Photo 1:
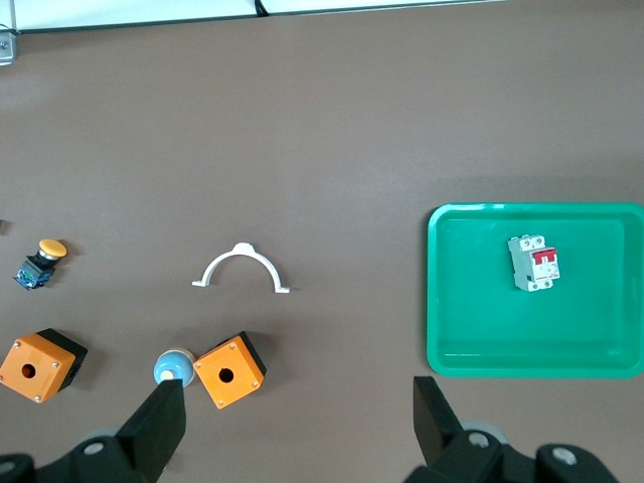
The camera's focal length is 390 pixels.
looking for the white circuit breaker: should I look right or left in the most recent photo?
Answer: Right.
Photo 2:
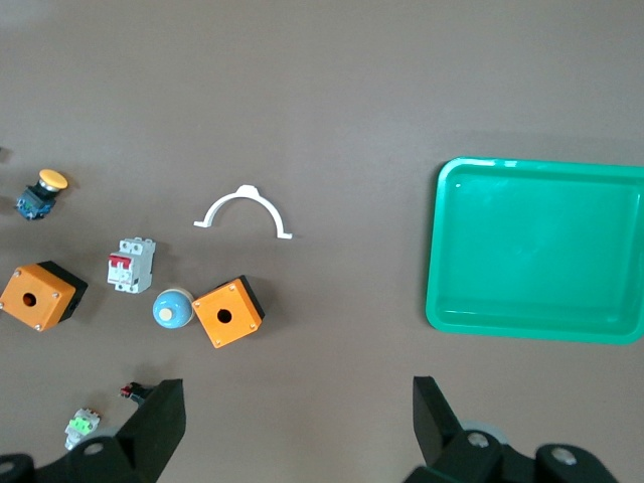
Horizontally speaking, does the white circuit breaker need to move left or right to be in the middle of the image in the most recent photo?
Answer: Right.
